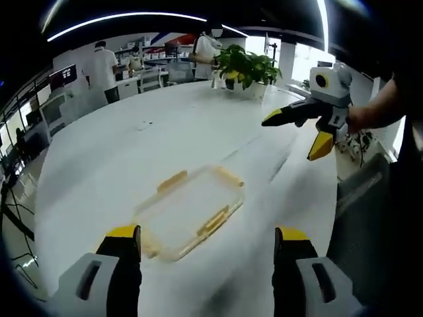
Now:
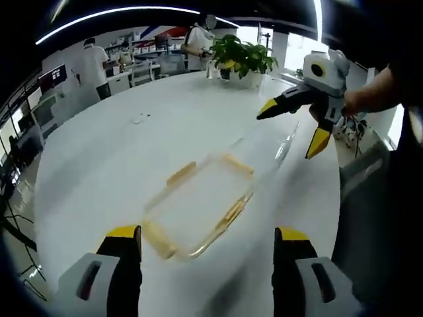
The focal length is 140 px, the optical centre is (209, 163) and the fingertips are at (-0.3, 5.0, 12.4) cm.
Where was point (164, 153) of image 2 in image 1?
[161, 160]
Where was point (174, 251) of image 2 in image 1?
[157, 252]
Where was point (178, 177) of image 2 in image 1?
[168, 185]
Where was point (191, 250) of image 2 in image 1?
[173, 253]
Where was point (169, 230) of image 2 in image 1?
[156, 233]
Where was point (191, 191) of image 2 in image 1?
[180, 198]
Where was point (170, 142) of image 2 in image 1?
[168, 151]
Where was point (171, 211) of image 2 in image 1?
[159, 215]
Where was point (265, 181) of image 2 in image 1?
[254, 192]
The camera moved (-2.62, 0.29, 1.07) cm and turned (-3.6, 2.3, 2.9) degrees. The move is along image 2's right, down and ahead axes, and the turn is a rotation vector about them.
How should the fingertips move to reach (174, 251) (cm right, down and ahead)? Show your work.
Same point in image 1: (157, 252)
Lens distortion: too large to triangulate
Depth ≈ 15.2 cm
Right of the camera ≈ -4.5 cm
Down from the camera ≈ 11.4 cm
From the fingertips = (right, down, depth) - fingertips = (-4.5, 11.4, 15.2) - (-0.3, 5.0, 12.4) = (-4.2, 6.4, 2.8) cm
Between the fingers? no
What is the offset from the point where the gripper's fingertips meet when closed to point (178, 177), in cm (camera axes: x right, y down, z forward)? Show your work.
Same point in image 1: (168, 185)
Lens distortion: small
Corrected for the turn = (168, 185) rotated by (3.6, -2.3, -2.9) degrees = (163, 178)
Disparity in x = 163 - 178 = -15 px
Pixels from centre = 163 - 209 = -46 px
Depth = (focal length · move right - pixels from centre · move ahead) / disparity = (140 · (-2.62) - (-46) · 1.07) / (-15) = (-366.8 - (-49.22)) / (-15) = -317.58 / (-15) = 21.2 cm
Right of the camera = (x - centre x) · depth / focal length = (178 - 209) · 21.2 / 140 = -4.7 cm
Down from the camera = (y - centre y) · depth / focal length = (177 - 163) · 21.2 / 140 = 2.1 cm
From the fingertips = (right, down, depth) - fingertips = (-4.7, 2.1, 21.2) - (-0.3, 5.0, 12.4) = (-4.4, -2.9, 8.8) cm
Between the fingers? no
